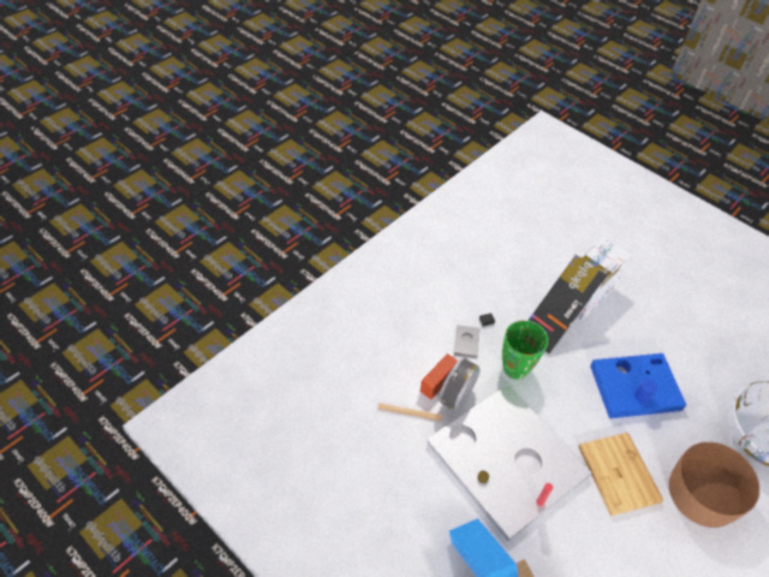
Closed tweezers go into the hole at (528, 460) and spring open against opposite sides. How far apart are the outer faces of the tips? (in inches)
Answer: 1.8
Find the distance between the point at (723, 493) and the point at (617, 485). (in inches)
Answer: 6.7
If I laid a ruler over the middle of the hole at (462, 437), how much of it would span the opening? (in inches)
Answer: 1.8
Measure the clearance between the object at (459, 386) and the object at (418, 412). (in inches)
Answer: 0.6
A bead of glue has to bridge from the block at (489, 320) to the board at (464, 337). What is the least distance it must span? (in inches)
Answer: 0.3
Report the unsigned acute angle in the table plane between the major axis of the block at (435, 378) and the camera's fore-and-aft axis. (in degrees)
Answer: 38
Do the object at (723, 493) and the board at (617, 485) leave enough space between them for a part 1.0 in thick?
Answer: No
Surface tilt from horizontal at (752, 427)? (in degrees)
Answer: 0
